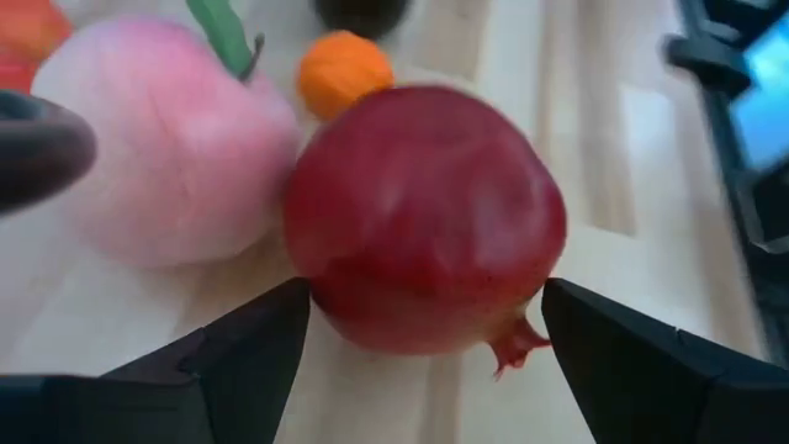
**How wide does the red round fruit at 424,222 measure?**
About 7.1 cm.

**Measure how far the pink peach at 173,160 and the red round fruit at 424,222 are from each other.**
About 6.0 cm.

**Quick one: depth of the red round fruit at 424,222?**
About 8.5 cm.

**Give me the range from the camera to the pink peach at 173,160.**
About 9.2 cm.

